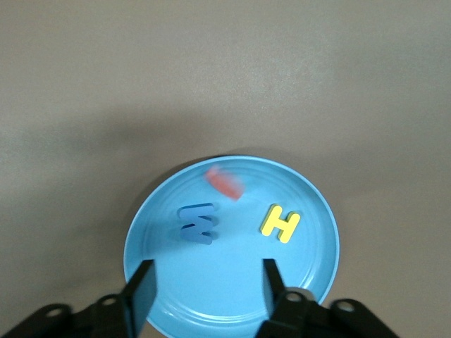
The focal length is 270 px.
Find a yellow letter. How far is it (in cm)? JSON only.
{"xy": [273, 221], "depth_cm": 25.7}
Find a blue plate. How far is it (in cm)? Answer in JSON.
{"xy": [210, 284], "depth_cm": 26.9}
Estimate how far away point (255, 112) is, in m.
0.25
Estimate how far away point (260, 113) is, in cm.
24.8
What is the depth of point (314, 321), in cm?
10.4
